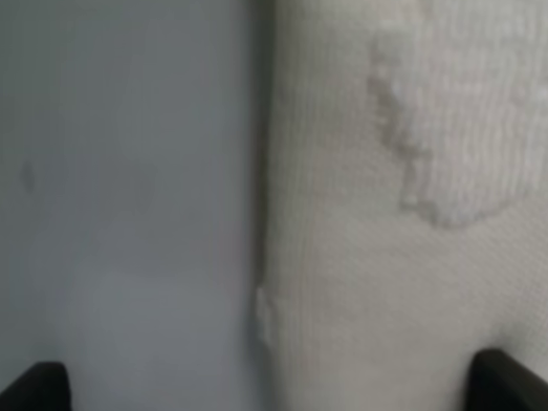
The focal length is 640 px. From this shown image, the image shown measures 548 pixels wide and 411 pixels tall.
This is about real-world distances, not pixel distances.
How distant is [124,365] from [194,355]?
0.043 ft

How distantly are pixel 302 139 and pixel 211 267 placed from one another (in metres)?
0.030

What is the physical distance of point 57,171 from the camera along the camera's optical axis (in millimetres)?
103

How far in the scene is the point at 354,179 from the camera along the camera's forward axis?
9.6 cm

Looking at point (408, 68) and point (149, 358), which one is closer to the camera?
point (408, 68)

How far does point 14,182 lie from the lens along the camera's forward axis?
0.103 metres

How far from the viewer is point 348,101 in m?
0.091

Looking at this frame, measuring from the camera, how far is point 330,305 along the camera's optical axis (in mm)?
105

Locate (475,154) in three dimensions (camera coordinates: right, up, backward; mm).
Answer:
(30, 7, -95)

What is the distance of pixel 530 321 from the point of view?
0.366ft

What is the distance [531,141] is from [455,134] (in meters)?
0.013

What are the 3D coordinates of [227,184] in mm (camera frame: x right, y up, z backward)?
(-7, 3, -103)

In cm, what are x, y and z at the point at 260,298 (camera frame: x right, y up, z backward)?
(-0.2, -1.6, -10.9)

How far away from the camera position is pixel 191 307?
0.372ft

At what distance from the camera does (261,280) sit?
11.0 cm

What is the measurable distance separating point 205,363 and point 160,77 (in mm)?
53

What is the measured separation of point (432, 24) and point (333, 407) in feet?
0.218

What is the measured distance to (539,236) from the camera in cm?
10.4

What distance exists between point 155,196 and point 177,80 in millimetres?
20
